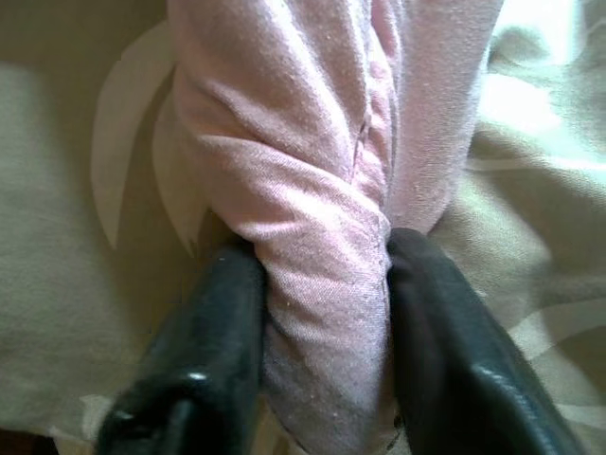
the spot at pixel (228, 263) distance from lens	7 cm
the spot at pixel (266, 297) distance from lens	7 cm
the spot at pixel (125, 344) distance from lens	11 cm
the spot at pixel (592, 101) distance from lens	10 cm
